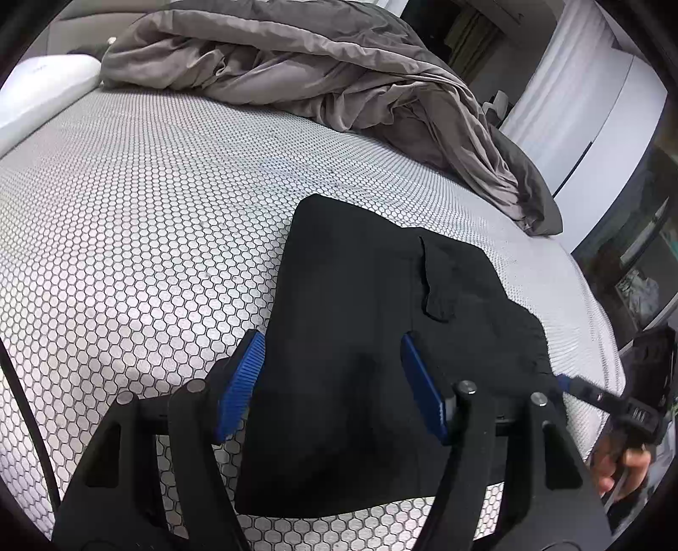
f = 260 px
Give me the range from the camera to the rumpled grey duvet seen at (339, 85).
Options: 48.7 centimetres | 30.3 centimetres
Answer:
48.7 centimetres
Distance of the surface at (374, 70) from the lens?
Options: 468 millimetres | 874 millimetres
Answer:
468 millimetres
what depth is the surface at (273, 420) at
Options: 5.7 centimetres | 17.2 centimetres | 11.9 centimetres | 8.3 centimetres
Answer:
11.9 centimetres
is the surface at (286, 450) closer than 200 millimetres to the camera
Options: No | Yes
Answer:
Yes
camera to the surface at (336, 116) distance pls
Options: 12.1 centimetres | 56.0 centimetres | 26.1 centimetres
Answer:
56.0 centimetres
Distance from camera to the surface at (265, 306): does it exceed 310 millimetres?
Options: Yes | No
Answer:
No
